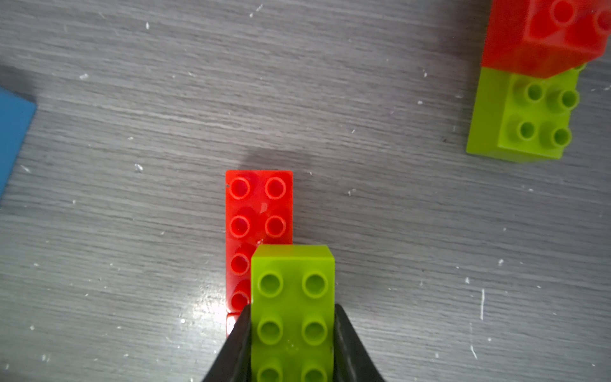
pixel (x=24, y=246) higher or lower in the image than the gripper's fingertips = higher
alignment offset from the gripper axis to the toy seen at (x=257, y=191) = 2 cm to the left / 4 cm up
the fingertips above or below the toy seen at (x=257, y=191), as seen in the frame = below
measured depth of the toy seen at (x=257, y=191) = 10 cm
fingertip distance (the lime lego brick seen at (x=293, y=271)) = 3 cm
